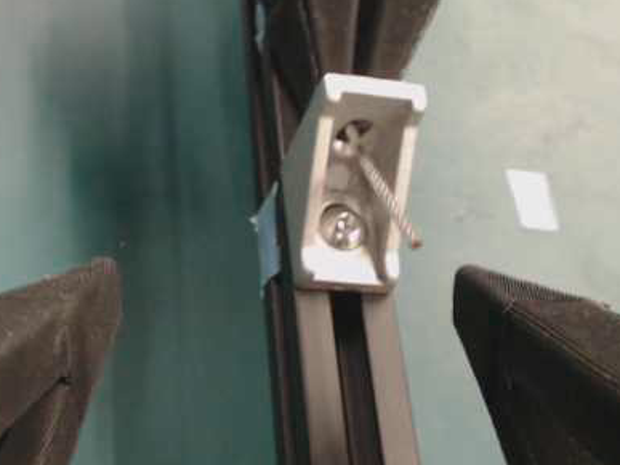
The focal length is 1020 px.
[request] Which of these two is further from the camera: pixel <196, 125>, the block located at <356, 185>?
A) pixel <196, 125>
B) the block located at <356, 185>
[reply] A
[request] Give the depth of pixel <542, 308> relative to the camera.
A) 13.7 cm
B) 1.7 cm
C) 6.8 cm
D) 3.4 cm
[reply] A
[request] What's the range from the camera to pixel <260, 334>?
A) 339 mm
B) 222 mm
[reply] B
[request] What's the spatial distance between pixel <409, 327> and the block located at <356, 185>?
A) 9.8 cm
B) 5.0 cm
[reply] B
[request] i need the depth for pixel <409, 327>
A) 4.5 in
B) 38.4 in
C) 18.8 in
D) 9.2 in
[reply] D
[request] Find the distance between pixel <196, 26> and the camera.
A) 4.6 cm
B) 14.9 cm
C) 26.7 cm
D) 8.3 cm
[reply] C
